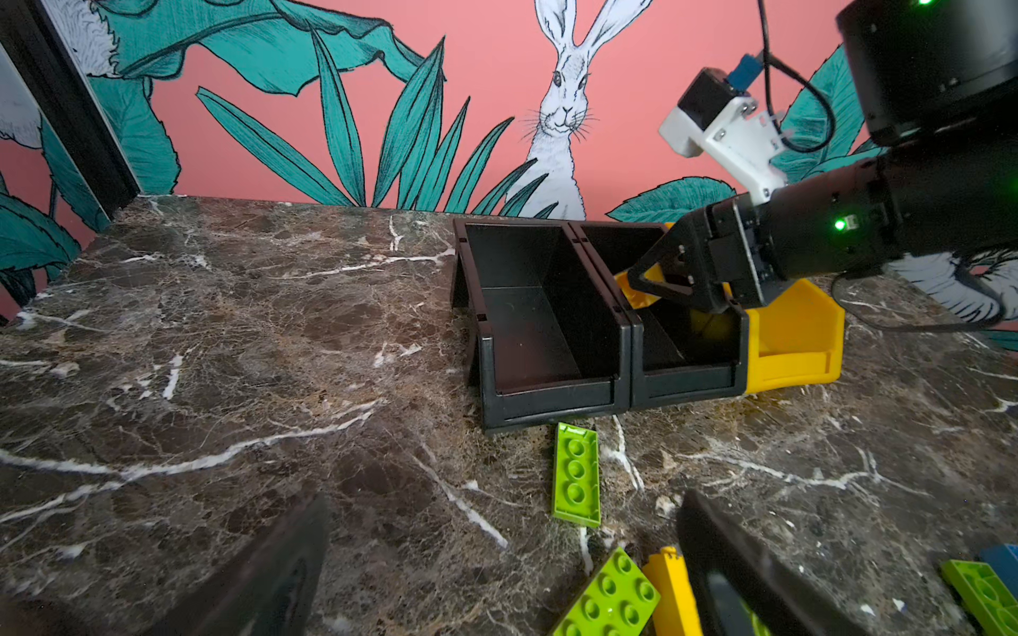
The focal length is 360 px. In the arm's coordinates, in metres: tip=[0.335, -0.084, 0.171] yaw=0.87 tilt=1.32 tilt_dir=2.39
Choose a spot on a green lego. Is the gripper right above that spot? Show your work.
Green lego: pixel (578, 475)
Spot straight below the gripper: (447, 635)
Error right in the picture ~ 0.088 m
Error up in the picture ~ 0.083 m
Picture right, in the arm's axes = (cos(yaw), sin(yaw)) = (cos(0.87), sin(0.87)) = (0.645, 0.764)
Picture up, in the arm's axes = (-sin(yaw), cos(yaw)) = (-0.764, 0.645)
Move = error right * picture right + error up * picture up = 0.088 * (0.645, 0.764) + 0.083 * (-0.764, 0.645) = (-0.007, 0.121) m
Target = tip + move = (0.335, -0.084) + (-0.007, 0.121) = (0.328, 0.037) m
Length of the move = sqrt((-0.007)**2 + 0.121**2) = 0.121 m
Lined up (within 0.02 m)? 0.121 >= 0.02, so no
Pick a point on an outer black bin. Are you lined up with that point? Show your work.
Outer black bin: pixel (549, 334)
Spot straight below the gripper: (447, 635)
Error right in the picture ~ 0.082 m
Error up in the picture ~ 0.219 m
Picture right, in the arm's axes = (cos(yaw), sin(yaw)) = (cos(0.87), sin(0.87)) = (0.645, 0.764)
Picture up, in the arm's axes = (-sin(yaw), cos(yaw)) = (-0.764, 0.645)
Move = error right * picture right + error up * picture up = 0.082 * (0.645, 0.764) + 0.219 * (-0.764, 0.645) = (-0.114, 0.204) m
Target = tip + move = (0.335, -0.084) + (-0.114, 0.204) = (0.221, 0.120) m
Length of the move = sqrt((-0.114)**2 + 0.204**2) = 0.234 m
Lined up (within 0.02 m)? 0.234 >= 0.02, so no
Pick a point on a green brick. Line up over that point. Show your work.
Green brick: pixel (613, 608)
Spot straight below the gripper: (447, 635)
Error right in the picture ~ 0.091 m
Error up in the picture ~ 0.009 m
Picture right, in the arm's axes = (cos(yaw), sin(yaw)) = (cos(0.87), sin(0.87)) = (0.645, 0.764)
Picture up, in the arm's axes = (-sin(yaw), cos(yaw)) = (-0.764, 0.645)
Move = error right * picture right + error up * picture up = 0.091 * (0.645, 0.764) + 0.009 * (-0.764, 0.645) = (0.052, 0.075) m
Target = tip + move = (0.335, -0.084) + (0.052, 0.075) = (0.387, -0.009) m
Length of the move = sqrt(0.052**2 + 0.075**2) = 0.091 m
Lined up to begin with (within 0.02 m)? 0.091 >= 0.02, so no
